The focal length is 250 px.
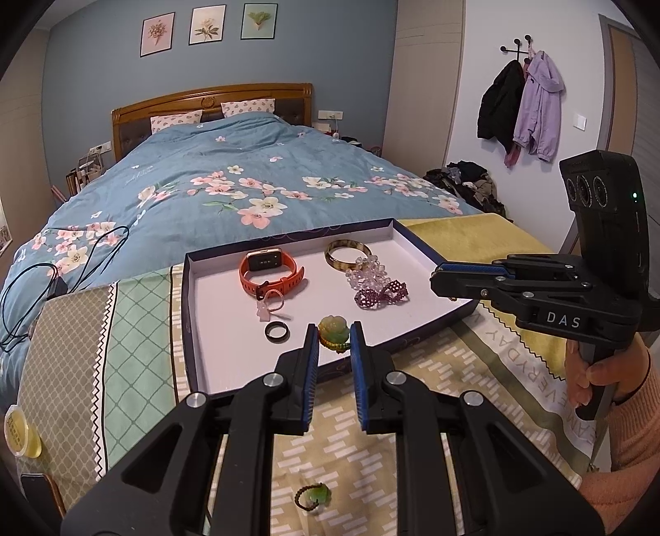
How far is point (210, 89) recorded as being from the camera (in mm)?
1532

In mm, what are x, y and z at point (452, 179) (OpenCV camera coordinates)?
(823, -593, 1542)

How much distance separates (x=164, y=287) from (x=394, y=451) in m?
0.296

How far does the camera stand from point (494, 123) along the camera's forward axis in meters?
1.189

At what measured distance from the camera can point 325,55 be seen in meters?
1.739

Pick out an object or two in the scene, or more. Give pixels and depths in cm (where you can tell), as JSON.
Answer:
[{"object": "green pendant", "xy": [333, 327], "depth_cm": 12.5}, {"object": "tray", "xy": [194, 313]}]

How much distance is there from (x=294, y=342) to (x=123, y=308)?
21.1 centimetres

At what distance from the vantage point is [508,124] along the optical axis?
1103mm

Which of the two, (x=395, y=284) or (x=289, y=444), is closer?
(x=289, y=444)

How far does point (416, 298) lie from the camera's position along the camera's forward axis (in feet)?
0.930

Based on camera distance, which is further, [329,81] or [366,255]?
[329,81]

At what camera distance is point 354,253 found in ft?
1.134

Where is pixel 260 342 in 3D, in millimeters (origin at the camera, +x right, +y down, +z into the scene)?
(-66, 70, 218)

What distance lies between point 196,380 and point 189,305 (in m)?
0.092

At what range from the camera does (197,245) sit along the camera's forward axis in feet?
1.446

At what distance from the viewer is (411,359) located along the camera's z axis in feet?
0.711

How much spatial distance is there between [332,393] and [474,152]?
197.7 centimetres

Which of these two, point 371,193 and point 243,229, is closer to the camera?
point 243,229
